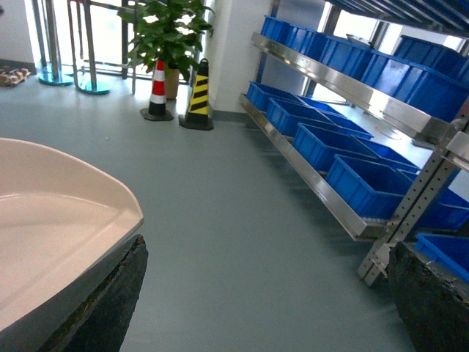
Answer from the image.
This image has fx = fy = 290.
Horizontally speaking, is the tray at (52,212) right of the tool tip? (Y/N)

N

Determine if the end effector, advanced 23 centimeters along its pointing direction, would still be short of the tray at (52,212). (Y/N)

N

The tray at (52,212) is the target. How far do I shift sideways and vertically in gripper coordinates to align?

18.0 centimeters left / 8.7 centimeters down

